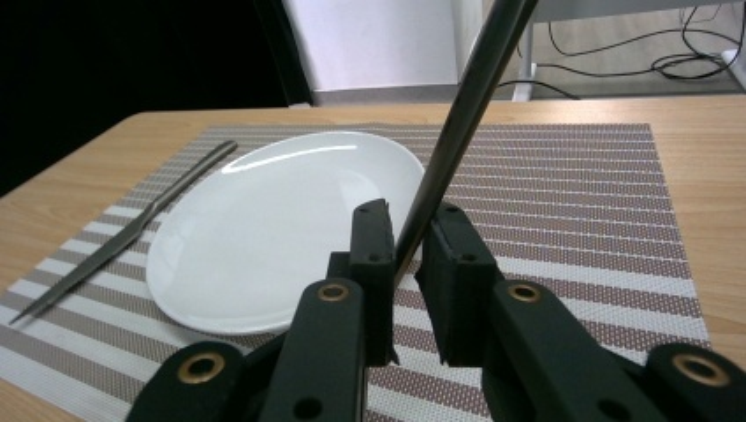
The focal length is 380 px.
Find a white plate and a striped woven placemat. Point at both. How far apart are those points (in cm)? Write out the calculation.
White plate: at (250, 234), depth ≈ 27.6 cm
Striped woven placemat: at (558, 189), depth ≈ 25.1 cm
Offset across the image ≈ 21.3 cm
Depth offset = 27.6 − 25.1 = 2.5 cm
Total distance = √(offset across the image² + depth offset²) = √(21.3² + 2.5²) = 21.4 cm
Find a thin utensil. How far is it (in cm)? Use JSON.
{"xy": [131, 232], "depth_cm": 31.1}
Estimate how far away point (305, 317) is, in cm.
6.4
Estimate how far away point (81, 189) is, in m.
0.408
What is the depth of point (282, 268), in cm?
24.5
